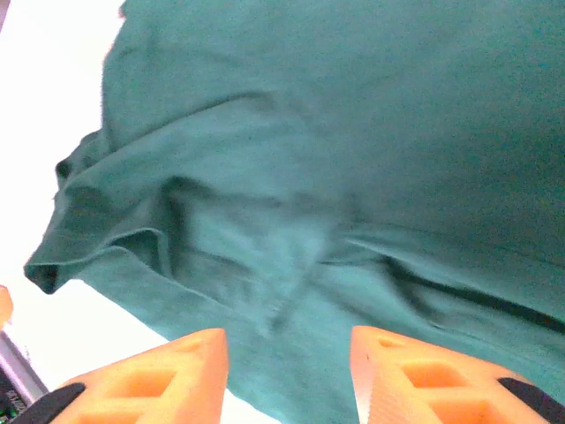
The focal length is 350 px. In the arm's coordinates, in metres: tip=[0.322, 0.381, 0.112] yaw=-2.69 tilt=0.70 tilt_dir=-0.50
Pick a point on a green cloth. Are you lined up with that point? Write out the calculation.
Green cloth: at (303, 171)
Where the gripper would land if it went straight down: (368, 299)
Offset right in the picture ≈ -0.030 m
Offset up in the picture ≈ 0.068 m
Picture right, in the arm's axes = (cos(yaw), sin(yaw)) = (cos(-2.69), sin(-2.69)) = (-0.900, -0.436)
Picture up, in the arm's axes = (-sin(yaw), cos(yaw)) = (0.436, -0.900)
Move = offset right * picture right + offset up * picture up = -0.030 * (-0.900, -0.436) + 0.068 * (0.436, -0.900) = (0.057, -0.048) m
Target = tip + move = (0.322, 0.381) + (0.057, -0.048) = (0.379, 0.333) m
Length of the move = sqrt(0.057^2 + (-0.048)^2) = 0.075 m
Lined up (within 0.02 m)? 0.075 >= 0.02, so no
